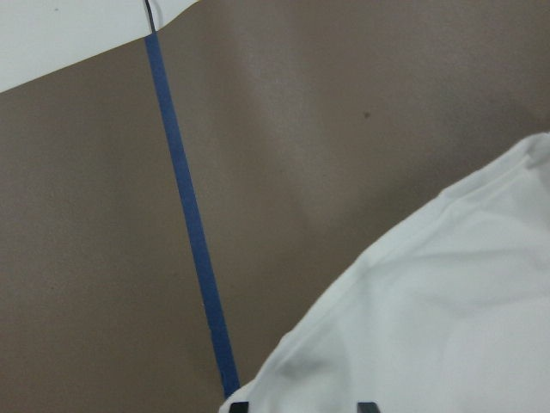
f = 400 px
**Question:** Check: the spot at x=325, y=114 nearer than 60 centimeters to camera? Return JSON.
**Answer:** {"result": true}

**Question:** depth check: the spot at x=471, y=298 beyond the spot at x=150, y=195? Return JSON.
**Answer:** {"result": false}

**Question:** How far away does the spot at x=453, y=20 sit from the point where this was shot? Report lengths in cm. Return JSON.
**Answer:** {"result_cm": 25.0}

**Question:** What's the range from the camera to the spot at x=451, y=146? Report lengths in cm. Return JSON.
**Answer:** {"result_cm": 23.2}

**Question:** 50 centimeters — is the spot at x=229, y=342 closer than that to the camera? Return JSON.
**Answer:** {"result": true}

**Question:** Can you tell how far the spot at x=108, y=285 is from the camera? Report lengths in cm. Return JSON.
**Answer:** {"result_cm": 25.1}

